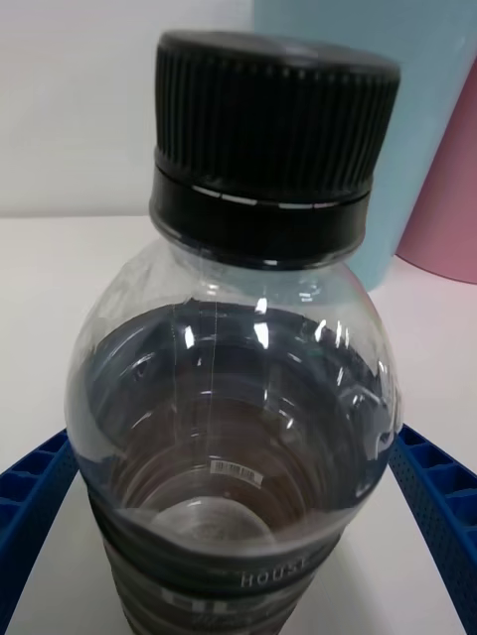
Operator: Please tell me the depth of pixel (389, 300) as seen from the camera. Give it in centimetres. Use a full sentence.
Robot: From the viewpoint of this photo, pixel (389, 300) is 33.3 cm away.
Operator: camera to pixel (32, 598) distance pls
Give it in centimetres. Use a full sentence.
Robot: In this image, the depth of pixel (32, 598) is roughly 14.5 cm.
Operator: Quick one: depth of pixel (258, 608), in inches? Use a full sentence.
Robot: The range from the camera to pixel (258, 608) is 3.5 in.
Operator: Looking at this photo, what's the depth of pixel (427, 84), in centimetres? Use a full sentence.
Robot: The camera is separated from pixel (427, 84) by 23.0 cm.
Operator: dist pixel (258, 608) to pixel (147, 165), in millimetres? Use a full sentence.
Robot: The direct distance between pixel (258, 608) and pixel (147, 165) works out to 380 mm.
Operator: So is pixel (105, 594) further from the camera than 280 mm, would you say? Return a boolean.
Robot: false
